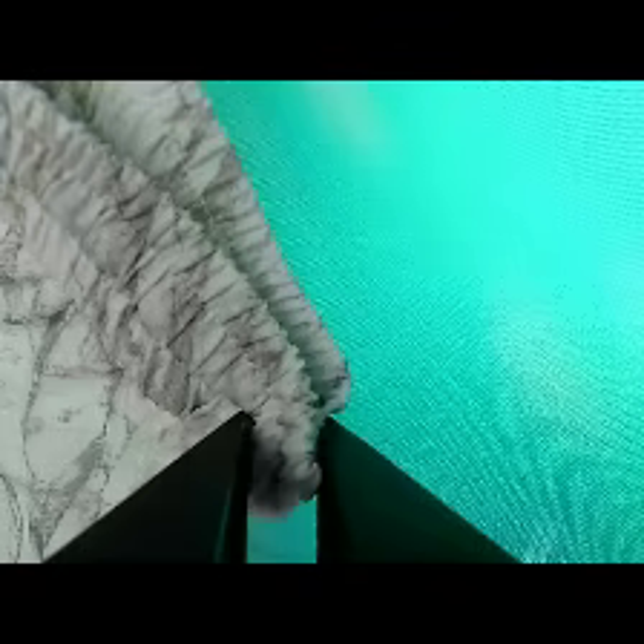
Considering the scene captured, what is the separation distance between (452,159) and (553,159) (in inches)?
0.72

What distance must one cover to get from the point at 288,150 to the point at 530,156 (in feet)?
0.17

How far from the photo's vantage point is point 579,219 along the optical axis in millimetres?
119

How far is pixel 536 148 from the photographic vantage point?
0.12 meters

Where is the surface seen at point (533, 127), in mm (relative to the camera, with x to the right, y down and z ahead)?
(46, -41, 119)

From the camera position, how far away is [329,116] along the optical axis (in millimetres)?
139

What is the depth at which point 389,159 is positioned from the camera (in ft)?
0.44

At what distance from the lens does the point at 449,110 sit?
0.12 metres

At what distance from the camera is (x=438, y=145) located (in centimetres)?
12.8

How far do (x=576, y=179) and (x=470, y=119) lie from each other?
0.02 meters

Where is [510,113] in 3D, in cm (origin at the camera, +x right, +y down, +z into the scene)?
(4.2, -4.4, 12.0)

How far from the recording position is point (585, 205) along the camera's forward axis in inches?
4.65

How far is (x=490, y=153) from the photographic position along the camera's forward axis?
0.12 meters

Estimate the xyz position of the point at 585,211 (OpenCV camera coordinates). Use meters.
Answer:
(0.055, -0.026, 0.118)

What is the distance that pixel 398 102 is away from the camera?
13.0cm
